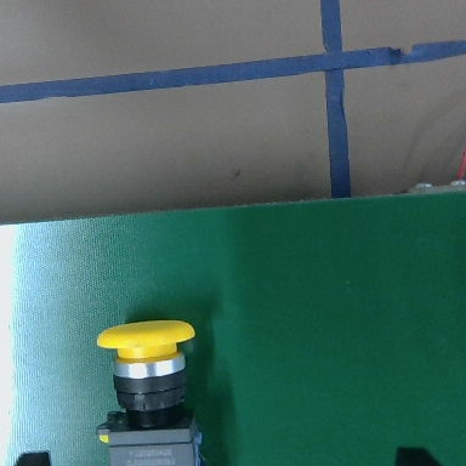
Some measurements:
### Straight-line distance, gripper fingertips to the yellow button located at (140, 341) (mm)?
69

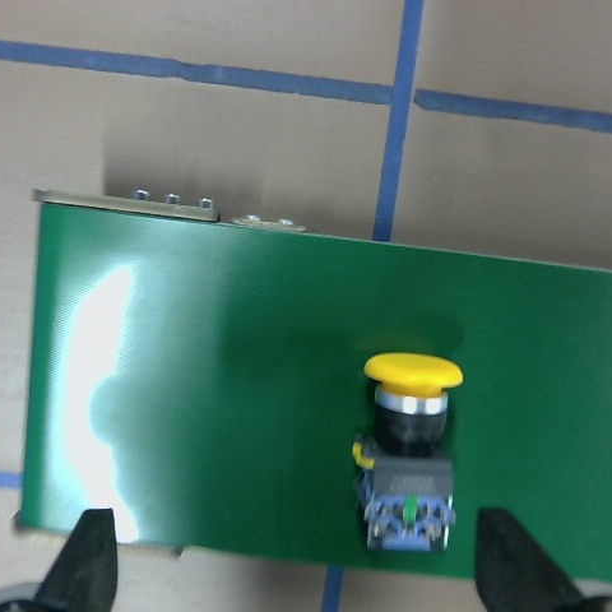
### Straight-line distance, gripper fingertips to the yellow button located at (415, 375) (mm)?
113

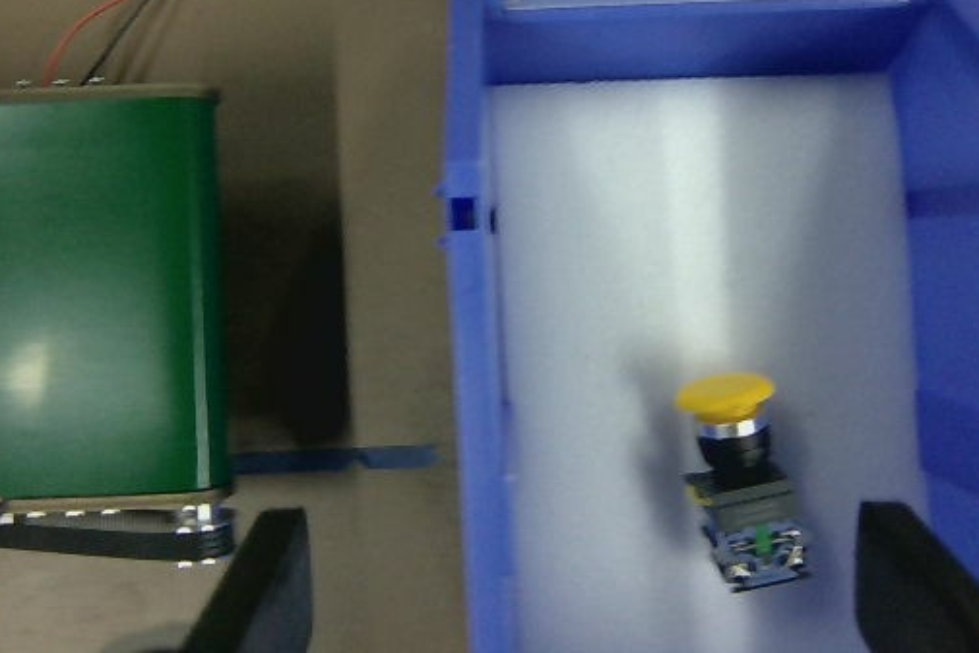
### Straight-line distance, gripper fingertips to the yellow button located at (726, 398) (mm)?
208

